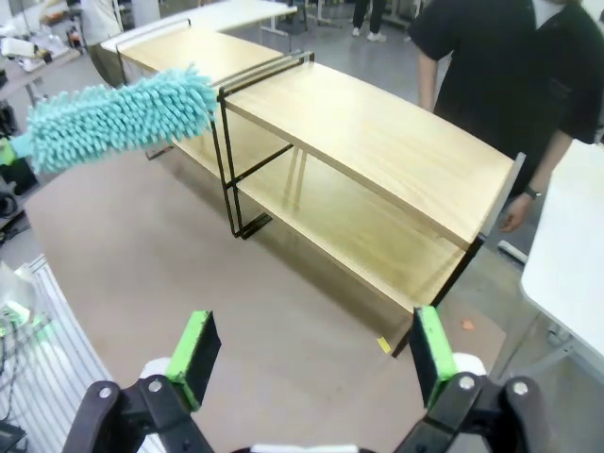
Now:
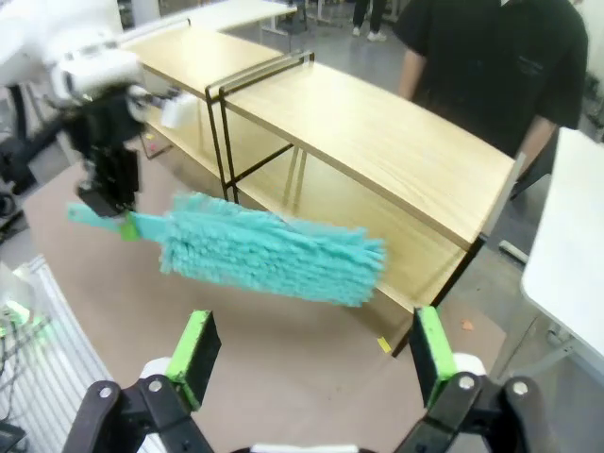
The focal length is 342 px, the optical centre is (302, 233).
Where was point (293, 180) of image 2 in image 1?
[293, 180]
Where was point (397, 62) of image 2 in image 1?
[397, 63]
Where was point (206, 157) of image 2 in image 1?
[206, 157]
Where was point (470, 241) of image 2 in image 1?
[469, 241]
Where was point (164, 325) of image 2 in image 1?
[164, 324]
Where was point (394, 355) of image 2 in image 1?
[393, 355]
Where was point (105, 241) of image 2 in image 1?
[105, 241]
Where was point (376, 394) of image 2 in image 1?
[375, 393]
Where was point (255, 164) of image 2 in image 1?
[255, 165]
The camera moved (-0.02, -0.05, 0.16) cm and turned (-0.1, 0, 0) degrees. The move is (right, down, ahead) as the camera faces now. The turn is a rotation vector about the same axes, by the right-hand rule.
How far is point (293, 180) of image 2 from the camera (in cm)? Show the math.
Same point in image 1: (293, 180)
Lens distortion: small
Without the rotation = (293, 180) rotated by (0.1, 0, 0) degrees = (293, 179)
Shift in y = 179 - 180 = -1 px, too small to triangulate
Estimated depth ≈ 63.1 cm
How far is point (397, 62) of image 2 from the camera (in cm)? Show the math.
Same point in image 1: (397, 63)
Lens distortion: too large to triangulate
Estimated depth ≈ 305.1 cm
